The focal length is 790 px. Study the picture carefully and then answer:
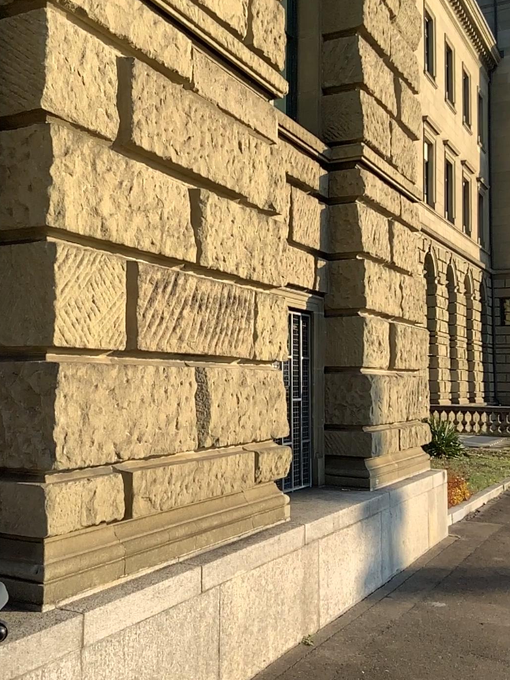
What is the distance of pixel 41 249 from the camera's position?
3326mm

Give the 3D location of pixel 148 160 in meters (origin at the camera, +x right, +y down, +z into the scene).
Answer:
(-0.54, -0.91, 3.93)

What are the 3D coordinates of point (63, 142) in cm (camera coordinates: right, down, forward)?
(-82, -85, 331)

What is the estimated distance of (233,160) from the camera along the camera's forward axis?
16.0ft

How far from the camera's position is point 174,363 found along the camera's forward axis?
404 centimetres

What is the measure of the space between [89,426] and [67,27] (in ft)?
5.75

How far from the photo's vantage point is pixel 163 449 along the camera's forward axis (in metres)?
3.94

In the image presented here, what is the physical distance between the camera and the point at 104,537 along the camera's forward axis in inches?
138

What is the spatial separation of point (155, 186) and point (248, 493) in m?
1.93

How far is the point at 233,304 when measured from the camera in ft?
15.5

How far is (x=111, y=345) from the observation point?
140 inches

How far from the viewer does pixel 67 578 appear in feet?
10.8

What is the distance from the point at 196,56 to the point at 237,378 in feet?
6.19

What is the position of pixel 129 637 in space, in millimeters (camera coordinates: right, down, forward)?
(-542, 1288, 3419)

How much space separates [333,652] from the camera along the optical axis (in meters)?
4.84

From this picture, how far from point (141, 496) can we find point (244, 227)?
6.40 feet
